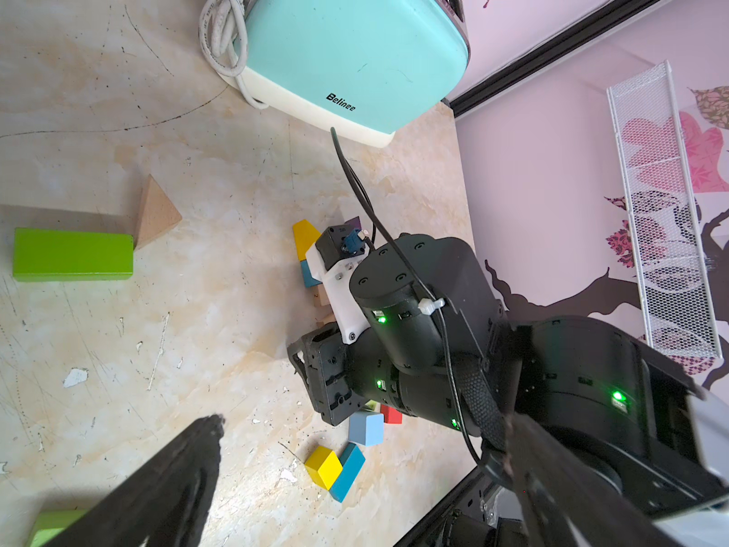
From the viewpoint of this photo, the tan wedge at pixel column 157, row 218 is 0.24m away.
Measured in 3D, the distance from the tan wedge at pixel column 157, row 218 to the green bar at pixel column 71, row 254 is 0.06m.
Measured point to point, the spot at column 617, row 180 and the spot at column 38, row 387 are 0.83m apart.
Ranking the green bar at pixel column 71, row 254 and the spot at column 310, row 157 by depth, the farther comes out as the spot at column 310, row 157.
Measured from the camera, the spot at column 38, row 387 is 0.20m away.
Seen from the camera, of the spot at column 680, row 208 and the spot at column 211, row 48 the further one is the spot at column 680, row 208.
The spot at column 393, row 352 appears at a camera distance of 0.19m.
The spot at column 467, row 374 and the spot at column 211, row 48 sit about 0.31m from each other.
